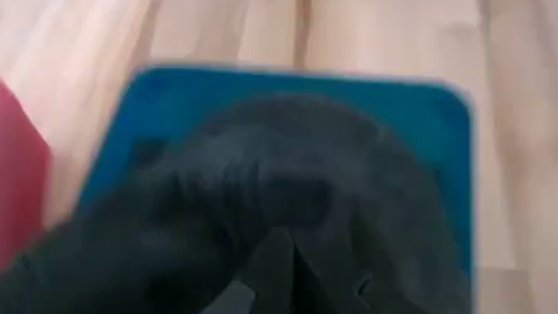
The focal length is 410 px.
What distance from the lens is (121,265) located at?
0.158 meters

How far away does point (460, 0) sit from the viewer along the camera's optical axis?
34.2 cm

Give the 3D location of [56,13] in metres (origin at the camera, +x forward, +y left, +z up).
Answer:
(0.386, 0.215, 0.138)

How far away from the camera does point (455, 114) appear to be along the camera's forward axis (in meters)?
0.218

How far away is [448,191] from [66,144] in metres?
0.270

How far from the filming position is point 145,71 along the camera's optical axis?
0.788 feet

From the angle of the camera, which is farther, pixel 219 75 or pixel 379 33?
pixel 379 33

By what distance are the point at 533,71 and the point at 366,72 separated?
11.4cm

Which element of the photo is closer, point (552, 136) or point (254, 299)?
point (254, 299)

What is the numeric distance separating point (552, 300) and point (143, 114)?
0.248 meters

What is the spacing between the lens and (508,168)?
262mm

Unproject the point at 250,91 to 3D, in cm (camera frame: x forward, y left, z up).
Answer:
(23.7, 1.7, 3.7)

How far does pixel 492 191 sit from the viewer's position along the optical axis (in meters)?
0.256

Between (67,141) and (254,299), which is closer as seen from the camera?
(254,299)

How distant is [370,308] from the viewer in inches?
2.49

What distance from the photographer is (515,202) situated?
251mm

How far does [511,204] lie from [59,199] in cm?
29.7
